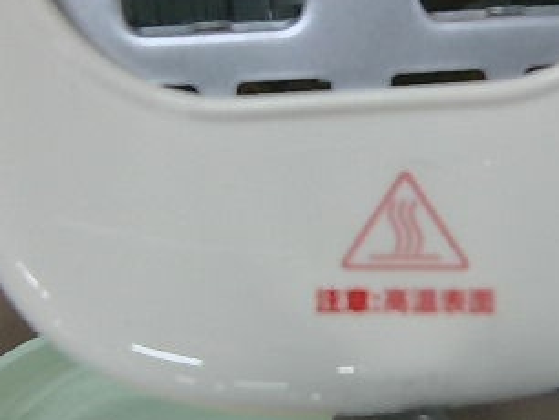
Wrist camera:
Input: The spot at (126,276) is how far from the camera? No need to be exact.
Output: The depth is 125 mm.
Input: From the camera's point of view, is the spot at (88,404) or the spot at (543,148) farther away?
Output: The spot at (88,404) is further.
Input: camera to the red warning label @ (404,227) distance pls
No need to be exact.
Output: The depth is 117 mm.
